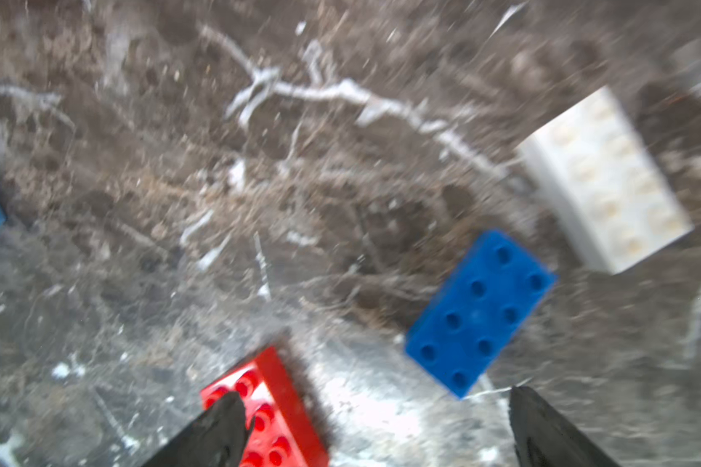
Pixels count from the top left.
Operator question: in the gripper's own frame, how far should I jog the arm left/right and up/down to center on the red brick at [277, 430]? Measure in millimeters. 46 to the left, 40 down
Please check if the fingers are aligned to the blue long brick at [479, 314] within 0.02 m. No
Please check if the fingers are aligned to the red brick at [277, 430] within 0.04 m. No
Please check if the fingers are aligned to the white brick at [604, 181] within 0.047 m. No
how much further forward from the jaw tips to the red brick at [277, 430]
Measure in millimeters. 16
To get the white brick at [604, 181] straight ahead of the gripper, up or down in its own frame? up
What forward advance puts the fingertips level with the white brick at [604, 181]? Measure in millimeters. 50
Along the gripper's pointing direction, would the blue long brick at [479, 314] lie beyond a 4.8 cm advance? No
